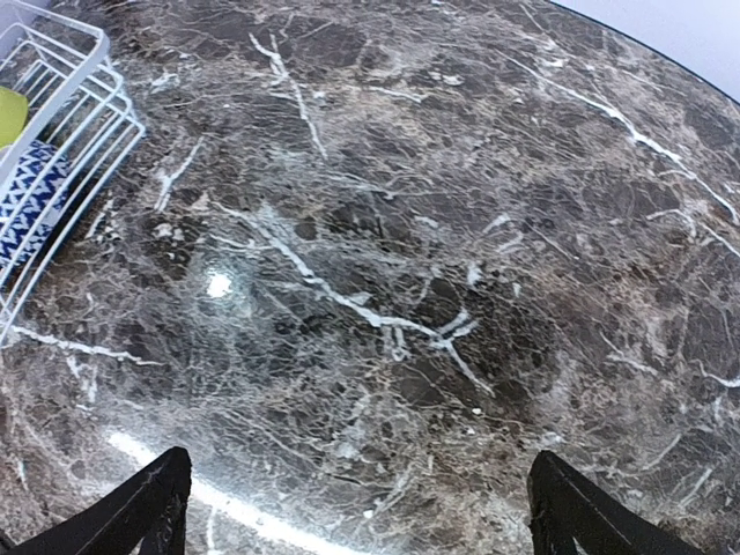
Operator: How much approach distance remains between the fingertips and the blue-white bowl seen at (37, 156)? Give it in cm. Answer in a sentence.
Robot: In the pointing direction, the distance still to close between the jaws and the blue-white bowl seen at (37, 156) is 18.7 centimeters.
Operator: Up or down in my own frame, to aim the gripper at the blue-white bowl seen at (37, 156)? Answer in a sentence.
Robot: For pointing at the blue-white bowl seen at (37, 156), the required vertical shift in the gripper frame is up.
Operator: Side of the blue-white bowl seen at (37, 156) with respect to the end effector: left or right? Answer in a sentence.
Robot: To reach the blue-white bowl seen at (37, 156), the hand has to go left.
